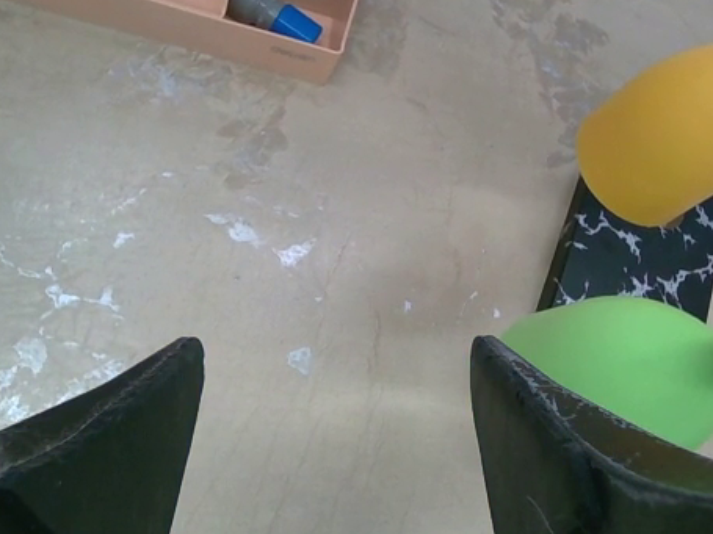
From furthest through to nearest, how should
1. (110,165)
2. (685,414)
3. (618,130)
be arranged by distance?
(110,165)
(618,130)
(685,414)

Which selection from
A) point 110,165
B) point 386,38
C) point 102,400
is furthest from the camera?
point 386,38

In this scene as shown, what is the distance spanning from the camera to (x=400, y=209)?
0.446 meters

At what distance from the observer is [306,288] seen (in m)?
0.407

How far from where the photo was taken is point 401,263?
435mm

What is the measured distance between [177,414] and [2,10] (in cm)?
37.7

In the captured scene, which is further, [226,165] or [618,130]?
[226,165]

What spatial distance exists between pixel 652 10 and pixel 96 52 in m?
0.528

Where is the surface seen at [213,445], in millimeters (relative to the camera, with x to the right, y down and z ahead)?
(-84, 106, 365)

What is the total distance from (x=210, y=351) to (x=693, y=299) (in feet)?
1.257

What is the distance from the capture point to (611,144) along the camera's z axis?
13.14 inches

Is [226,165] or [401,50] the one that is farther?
[401,50]

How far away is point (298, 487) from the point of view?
1.230ft

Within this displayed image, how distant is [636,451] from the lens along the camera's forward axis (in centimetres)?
8.0

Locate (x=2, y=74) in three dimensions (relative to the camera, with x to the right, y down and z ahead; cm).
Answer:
(-22.2, -12.1, 37.9)

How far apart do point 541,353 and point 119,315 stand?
0.244 meters

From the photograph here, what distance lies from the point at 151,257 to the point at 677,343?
11.58 inches

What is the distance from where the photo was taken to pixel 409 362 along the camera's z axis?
418 millimetres

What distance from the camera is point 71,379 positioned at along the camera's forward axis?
0.349 metres

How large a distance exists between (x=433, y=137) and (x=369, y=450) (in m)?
0.238

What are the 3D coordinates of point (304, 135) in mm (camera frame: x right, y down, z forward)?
(-37, -95, 436)

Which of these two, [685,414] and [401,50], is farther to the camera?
[401,50]

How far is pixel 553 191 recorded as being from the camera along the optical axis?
0.497 m
